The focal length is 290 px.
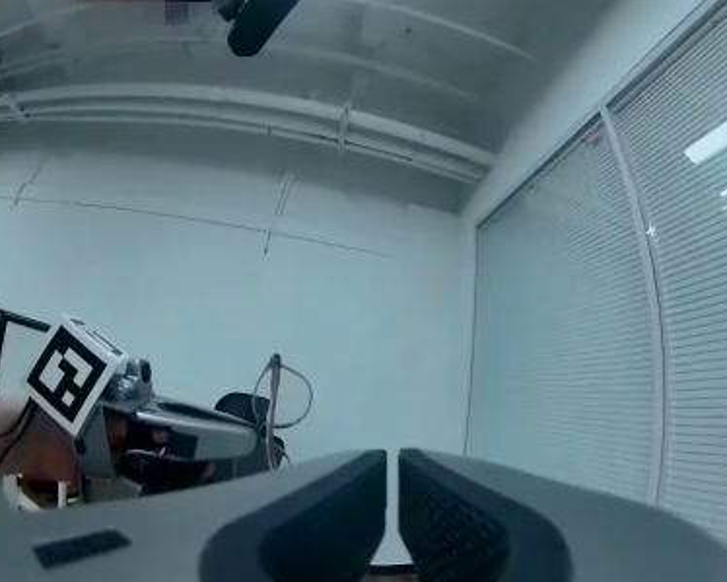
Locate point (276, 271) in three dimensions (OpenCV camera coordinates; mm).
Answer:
(-554, -126, 1852)

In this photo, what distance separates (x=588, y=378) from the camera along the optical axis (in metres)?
0.798

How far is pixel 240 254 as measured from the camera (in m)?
1.854

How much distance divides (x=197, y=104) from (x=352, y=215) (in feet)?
4.229

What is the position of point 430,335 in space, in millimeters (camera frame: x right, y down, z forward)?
(434, 290, 1850)

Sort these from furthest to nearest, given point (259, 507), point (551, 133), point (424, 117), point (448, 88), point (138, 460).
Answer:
point (424, 117)
point (448, 88)
point (551, 133)
point (138, 460)
point (259, 507)

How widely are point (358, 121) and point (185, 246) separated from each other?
1.358 m

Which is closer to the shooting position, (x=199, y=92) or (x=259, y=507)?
(x=259, y=507)

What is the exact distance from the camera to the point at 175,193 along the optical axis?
1.915 m

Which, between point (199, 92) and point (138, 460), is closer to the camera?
point (138, 460)

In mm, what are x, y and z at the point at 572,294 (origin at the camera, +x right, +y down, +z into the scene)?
(785, 9, 949)

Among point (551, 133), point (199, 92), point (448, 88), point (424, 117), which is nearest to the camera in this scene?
point (551, 133)

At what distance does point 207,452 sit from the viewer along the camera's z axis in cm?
20.5

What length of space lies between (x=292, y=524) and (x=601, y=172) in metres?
1.303

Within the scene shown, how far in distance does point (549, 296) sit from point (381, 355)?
1.030 meters

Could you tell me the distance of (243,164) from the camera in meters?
2.052

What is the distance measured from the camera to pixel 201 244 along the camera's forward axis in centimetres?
183.6

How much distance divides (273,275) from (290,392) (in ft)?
2.398

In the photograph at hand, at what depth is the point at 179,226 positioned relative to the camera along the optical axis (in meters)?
1.851

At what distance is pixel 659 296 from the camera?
588 mm

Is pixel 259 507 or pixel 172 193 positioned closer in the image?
pixel 259 507

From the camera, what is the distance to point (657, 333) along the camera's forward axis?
1.887 ft

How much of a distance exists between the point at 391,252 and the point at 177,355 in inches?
59.93
